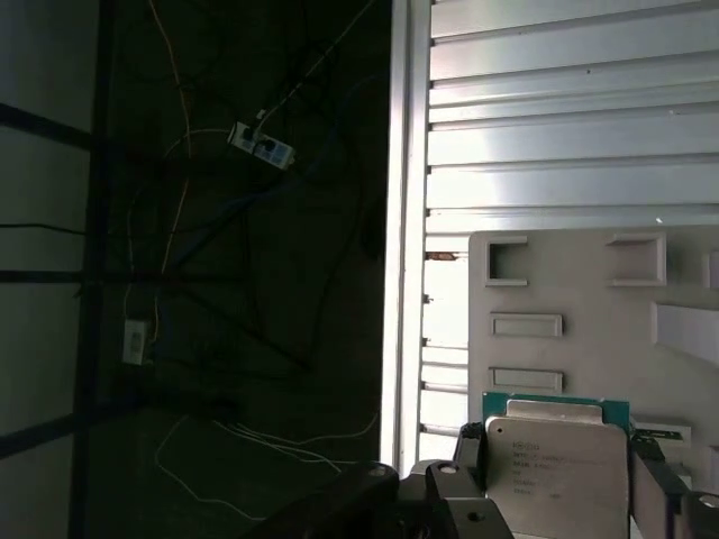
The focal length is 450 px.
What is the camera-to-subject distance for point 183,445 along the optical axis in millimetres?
1344

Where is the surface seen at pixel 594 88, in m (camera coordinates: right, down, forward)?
(0.195, -0.156, 0.363)

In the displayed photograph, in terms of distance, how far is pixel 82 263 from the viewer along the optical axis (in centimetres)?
131.8

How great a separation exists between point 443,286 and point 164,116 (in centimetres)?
131.0

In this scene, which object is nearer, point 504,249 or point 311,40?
point 504,249

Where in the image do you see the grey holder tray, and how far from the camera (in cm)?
[561,293], 36.1 cm

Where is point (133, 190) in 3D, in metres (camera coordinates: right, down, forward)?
(-0.724, -0.284, 1.429)

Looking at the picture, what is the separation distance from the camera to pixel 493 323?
370 mm

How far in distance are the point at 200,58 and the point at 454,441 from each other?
54.48 inches

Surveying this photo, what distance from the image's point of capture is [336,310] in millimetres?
1203

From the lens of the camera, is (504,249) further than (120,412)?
No

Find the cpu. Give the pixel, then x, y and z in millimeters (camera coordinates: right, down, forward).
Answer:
(558, 468), at (61, 58, 133)

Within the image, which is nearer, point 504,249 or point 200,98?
point 504,249

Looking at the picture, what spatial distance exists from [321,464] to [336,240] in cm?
60.9

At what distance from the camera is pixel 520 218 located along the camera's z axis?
380 millimetres

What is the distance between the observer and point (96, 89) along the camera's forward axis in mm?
1402

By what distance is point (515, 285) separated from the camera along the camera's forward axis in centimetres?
36.0

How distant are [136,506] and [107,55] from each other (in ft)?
4.776

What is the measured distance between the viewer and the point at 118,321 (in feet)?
4.690
